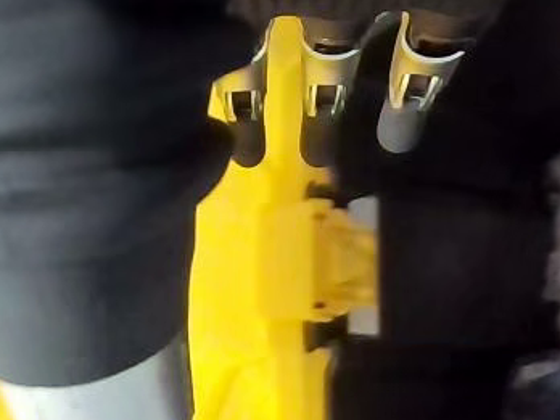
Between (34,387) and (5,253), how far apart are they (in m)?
0.02

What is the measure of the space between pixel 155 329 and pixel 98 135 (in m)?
0.02

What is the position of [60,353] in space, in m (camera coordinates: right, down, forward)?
(-0.024, 0.016, 0.051)

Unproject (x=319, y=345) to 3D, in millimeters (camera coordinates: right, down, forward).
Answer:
(27, 93, 325)

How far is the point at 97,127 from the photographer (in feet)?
0.15

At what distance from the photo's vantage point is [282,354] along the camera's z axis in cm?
30.3

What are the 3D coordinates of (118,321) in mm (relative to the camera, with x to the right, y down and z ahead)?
(-18, 13, 53)

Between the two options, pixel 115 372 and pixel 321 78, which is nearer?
pixel 115 372

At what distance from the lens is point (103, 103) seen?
46 millimetres

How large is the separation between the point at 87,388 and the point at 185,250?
20 mm

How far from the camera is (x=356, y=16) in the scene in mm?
85

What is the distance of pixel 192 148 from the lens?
55mm

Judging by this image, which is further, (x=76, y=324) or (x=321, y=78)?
(x=321, y=78)

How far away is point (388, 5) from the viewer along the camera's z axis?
0.08 m

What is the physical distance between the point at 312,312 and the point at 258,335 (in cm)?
4.0

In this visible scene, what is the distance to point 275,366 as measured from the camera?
11.77 inches

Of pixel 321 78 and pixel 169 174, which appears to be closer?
pixel 169 174

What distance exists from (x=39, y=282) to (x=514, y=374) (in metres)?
0.51

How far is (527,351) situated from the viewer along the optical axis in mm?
472

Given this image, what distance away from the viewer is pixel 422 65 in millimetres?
133

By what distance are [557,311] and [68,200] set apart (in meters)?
0.54
